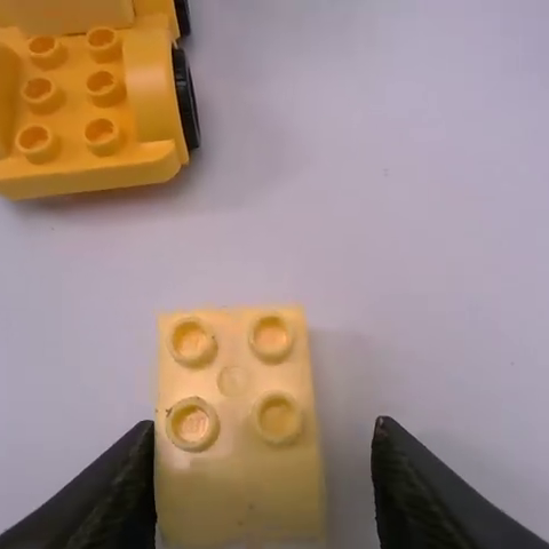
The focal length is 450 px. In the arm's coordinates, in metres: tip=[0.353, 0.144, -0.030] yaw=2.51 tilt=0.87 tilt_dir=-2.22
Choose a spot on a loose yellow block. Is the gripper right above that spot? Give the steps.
Loose yellow block: pixel (240, 492)
Where the gripper would land: (267, 444)
Error right in the image: about -0.005 m
Error up in the image: about -0.009 m
Image right, in the arm's axes = (cos(yaw), sin(yaw)) = (cos(2.51), sin(2.51)) = (-0.807, 0.590)
Image up, in the arm's axes = (-sin(yaw), cos(yaw)) = (-0.590, -0.807)
Move = error right * image right + error up * image up = -0.005 * (-0.807, 0.590) + (-0.009) * (-0.590, -0.807) = (0.009, 0.004) m
Goal = tip + move = (0.353, 0.144) + (0.009, 0.004) = (0.362, 0.148) m
Distance to move = sqrt(0.009^2 + 0.004^2) = 0.010 m
Lined up (within 0.02 m)? 0.010 < 0.02, so yes
